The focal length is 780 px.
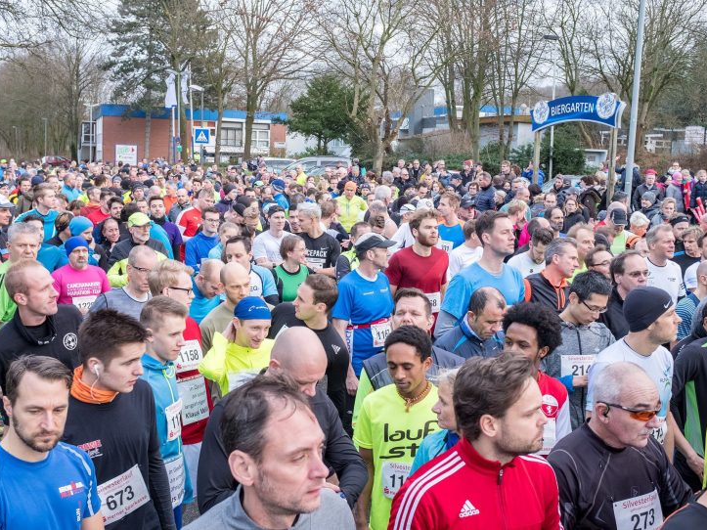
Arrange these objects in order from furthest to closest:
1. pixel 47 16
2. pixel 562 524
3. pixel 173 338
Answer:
1. pixel 47 16
2. pixel 173 338
3. pixel 562 524

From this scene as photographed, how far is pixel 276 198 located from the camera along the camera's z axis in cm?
1708

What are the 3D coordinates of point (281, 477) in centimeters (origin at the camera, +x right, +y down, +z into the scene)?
(-22, 63, 231)

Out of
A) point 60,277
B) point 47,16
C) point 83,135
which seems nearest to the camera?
point 60,277

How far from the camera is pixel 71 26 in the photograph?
14747mm

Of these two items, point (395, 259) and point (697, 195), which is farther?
point (697, 195)

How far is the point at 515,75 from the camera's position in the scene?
128 feet

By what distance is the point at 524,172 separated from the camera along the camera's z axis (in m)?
26.5

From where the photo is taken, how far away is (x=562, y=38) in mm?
42861

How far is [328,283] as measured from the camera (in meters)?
5.69

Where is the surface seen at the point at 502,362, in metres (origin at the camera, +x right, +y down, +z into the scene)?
(0.59, 0.39, 3.10)

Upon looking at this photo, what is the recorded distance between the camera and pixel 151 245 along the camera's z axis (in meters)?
8.58

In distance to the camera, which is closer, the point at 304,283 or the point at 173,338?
the point at 173,338

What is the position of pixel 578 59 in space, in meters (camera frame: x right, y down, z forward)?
(12.51, -11.45, 43.37)

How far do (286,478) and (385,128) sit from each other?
3372cm

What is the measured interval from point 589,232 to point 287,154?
224ft

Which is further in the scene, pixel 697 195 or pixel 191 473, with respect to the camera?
pixel 697 195

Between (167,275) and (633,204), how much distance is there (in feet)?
57.5

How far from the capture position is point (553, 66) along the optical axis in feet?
141

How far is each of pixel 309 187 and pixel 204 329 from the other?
11.4 meters

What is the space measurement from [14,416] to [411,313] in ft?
9.04

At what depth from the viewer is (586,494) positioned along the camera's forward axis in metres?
3.45

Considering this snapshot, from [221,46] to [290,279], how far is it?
35.0 metres
